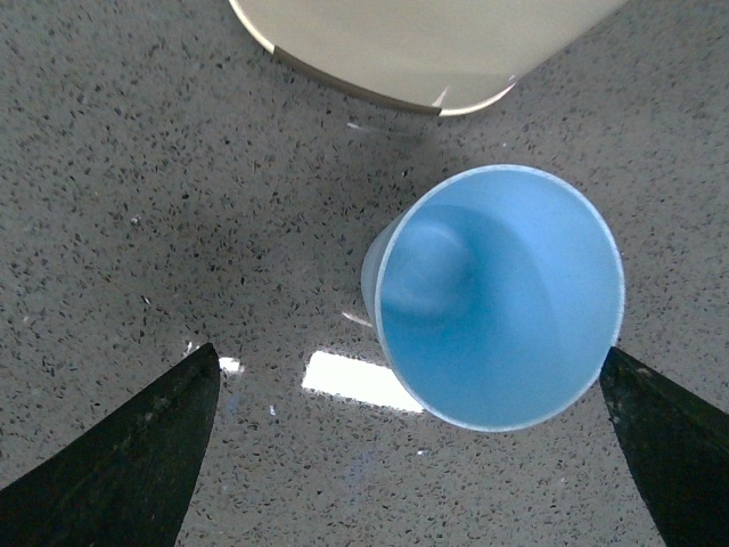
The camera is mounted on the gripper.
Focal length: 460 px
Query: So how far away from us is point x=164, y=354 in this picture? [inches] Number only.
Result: 7.5
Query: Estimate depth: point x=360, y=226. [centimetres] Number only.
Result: 20.5
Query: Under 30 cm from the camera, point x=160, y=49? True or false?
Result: true
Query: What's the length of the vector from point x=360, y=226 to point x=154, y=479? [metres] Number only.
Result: 0.146
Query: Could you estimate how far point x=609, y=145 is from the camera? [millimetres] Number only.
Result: 229
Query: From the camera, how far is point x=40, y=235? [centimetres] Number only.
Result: 18.0
